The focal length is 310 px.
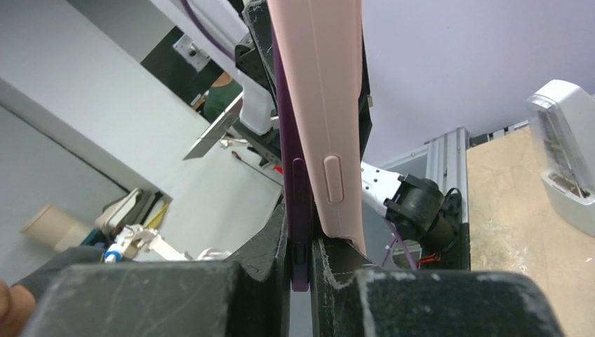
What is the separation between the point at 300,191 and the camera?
0.09 meters

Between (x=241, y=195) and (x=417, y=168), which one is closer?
(x=417, y=168)

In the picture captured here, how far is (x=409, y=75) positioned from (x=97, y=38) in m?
2.92

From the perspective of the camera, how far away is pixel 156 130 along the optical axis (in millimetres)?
2643

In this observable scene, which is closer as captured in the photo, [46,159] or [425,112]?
[425,112]

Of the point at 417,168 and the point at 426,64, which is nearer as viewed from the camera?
the point at 426,64

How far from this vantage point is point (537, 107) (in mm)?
335

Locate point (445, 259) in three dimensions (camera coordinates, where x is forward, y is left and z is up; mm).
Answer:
(508, -238, -145)

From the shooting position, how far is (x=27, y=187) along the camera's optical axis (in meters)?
2.14

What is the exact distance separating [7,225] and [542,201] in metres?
2.82

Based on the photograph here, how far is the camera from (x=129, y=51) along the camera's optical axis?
2.75m

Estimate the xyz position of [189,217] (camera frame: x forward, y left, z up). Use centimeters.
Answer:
(261.3, 97.5, -38.3)

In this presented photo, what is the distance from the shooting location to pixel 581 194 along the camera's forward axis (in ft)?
1.19

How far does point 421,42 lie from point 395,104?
0.15 metres

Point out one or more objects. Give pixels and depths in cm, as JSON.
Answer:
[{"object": "purple phone", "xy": [297, 196], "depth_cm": 8.8}]

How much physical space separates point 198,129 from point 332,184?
3.07 m

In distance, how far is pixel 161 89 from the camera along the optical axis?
2.82 meters

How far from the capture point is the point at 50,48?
7.519ft
